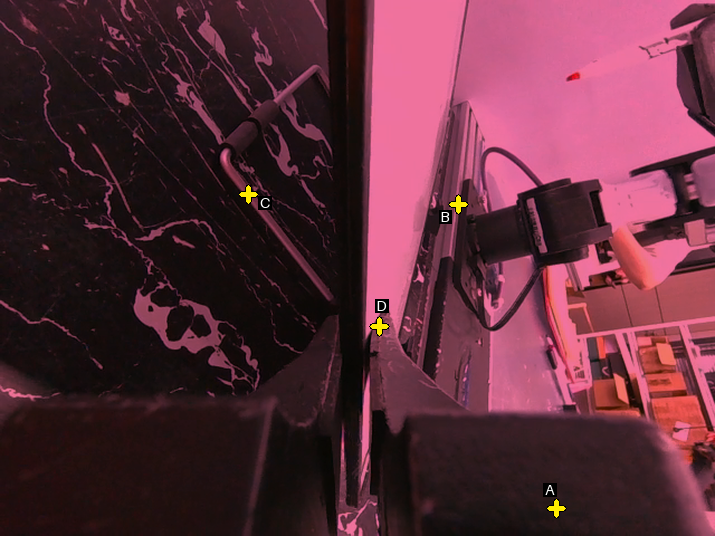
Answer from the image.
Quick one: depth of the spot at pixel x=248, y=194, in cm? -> 23.1 cm.
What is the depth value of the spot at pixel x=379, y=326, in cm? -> 13.1 cm.
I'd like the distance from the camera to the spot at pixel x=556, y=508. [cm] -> 3.0 cm.
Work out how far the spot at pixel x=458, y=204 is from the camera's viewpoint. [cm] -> 54.4 cm.
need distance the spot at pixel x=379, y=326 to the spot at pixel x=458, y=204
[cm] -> 44.1 cm.
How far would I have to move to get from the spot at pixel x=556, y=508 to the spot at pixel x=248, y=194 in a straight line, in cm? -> 22.2 cm.
